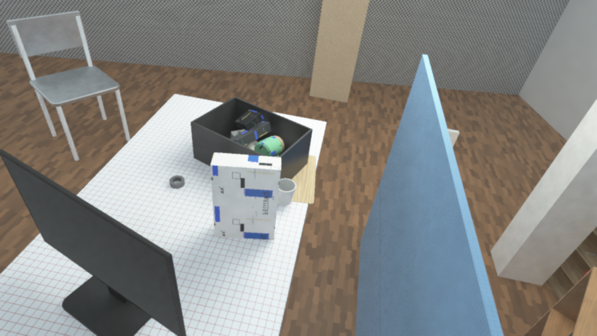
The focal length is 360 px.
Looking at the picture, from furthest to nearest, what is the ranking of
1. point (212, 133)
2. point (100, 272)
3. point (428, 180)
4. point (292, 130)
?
point (292, 130), point (212, 133), point (428, 180), point (100, 272)

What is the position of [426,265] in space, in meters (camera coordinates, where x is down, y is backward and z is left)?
(0.254, -0.950, -0.334)

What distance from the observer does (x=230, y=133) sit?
1.61m

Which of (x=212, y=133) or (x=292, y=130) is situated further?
(x=292, y=130)

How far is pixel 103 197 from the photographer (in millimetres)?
1250

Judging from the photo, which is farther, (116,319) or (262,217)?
(262,217)

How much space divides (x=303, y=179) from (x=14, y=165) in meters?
0.90

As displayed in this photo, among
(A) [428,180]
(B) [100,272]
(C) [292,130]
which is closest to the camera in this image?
(B) [100,272]

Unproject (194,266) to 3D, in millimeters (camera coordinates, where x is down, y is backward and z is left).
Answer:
(290, -1077, 308)

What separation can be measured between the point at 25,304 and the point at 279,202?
0.77m

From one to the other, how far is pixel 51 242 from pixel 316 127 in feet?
3.73

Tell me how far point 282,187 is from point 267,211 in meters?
0.23

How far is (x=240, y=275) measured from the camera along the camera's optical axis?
1.07 metres

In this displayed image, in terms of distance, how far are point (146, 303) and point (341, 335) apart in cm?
123.3

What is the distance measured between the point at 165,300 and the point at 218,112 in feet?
2.85

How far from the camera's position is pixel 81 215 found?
748 millimetres

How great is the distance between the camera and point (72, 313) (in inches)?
36.28

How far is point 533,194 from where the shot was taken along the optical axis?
1981mm

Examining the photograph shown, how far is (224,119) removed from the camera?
5.004ft

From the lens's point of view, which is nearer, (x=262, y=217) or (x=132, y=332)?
(x=132, y=332)

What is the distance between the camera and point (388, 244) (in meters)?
1.45

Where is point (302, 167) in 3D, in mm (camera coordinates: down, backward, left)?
(-4, -1472, -15)

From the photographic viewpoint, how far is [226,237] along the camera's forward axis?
46.04 inches
